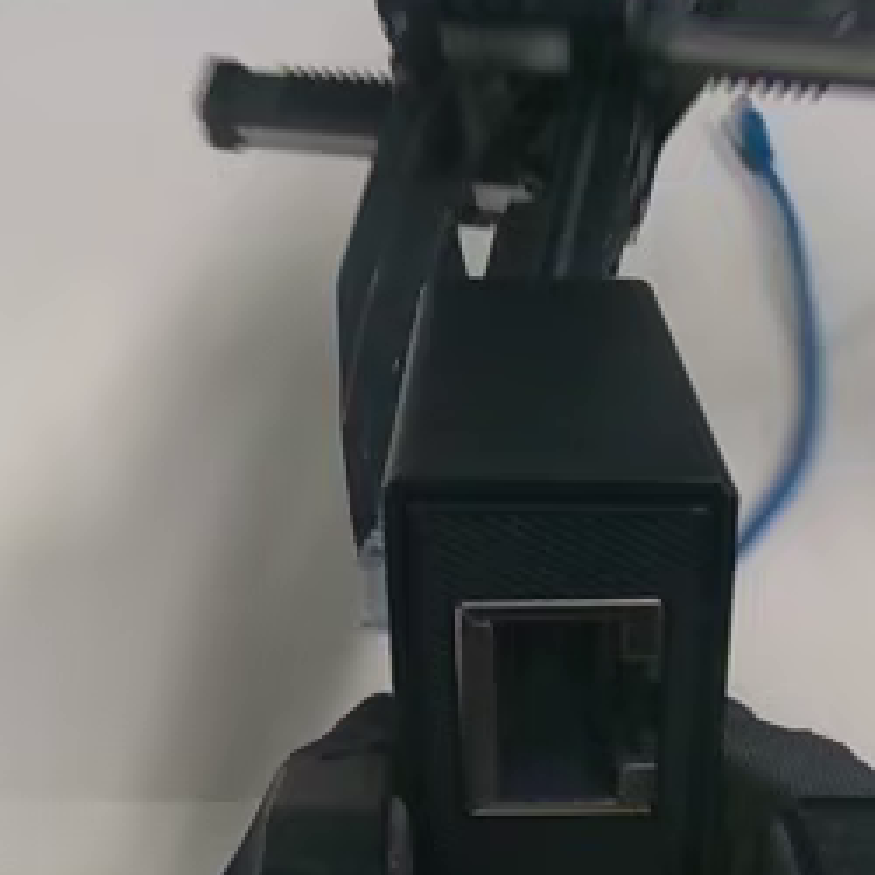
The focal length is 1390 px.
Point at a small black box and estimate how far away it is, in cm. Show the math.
Position in the image: (561, 502)
Opposite edges: (400, 747), (719, 747)
Size in pixels = 719 - 400 = 319 px
Actual size ~ 1.9 cm
Depth = focal length * actual size / size in pixels = 1390 * 1.9 / 319 = 8.3 cm
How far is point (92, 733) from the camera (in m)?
0.26
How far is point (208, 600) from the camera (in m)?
0.28
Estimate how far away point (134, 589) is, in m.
0.28
